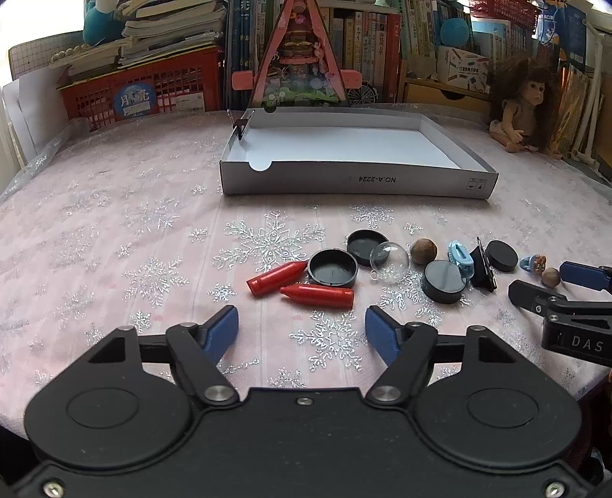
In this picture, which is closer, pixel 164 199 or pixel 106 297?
pixel 106 297

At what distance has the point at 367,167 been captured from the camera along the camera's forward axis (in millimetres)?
253

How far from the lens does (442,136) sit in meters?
0.38

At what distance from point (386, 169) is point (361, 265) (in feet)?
0.35

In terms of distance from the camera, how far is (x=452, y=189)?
27.4cm

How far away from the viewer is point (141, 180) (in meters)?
0.29

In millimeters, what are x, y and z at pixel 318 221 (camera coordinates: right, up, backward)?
(12, 18, -241)

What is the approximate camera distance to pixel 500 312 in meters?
0.17

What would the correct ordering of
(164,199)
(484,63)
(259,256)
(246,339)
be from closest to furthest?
(246,339) → (259,256) → (164,199) → (484,63)

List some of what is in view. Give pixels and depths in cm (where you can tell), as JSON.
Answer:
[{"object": "red basket", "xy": [145, 92], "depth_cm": 45.6}, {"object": "blue clip", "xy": [461, 261], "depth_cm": 19.0}, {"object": "upturned black cap", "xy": [332, 267], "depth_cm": 19.4}, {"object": "clear half-sphere", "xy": [389, 261]}, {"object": "black binder clip", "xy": [484, 268], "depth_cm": 18.3}, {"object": "small binder clip", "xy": [240, 125], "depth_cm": 34.0}]

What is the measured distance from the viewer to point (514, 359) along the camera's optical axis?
6.6 cm

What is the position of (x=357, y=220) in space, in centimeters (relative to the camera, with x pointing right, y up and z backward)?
(4.5, 1.9, -24.3)

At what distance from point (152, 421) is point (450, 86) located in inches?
28.31

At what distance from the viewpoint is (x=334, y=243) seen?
22.0 centimetres

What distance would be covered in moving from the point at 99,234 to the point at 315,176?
0.21 m

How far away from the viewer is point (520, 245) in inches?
8.99

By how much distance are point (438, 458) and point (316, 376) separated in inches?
4.16

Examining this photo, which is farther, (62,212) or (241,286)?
(62,212)
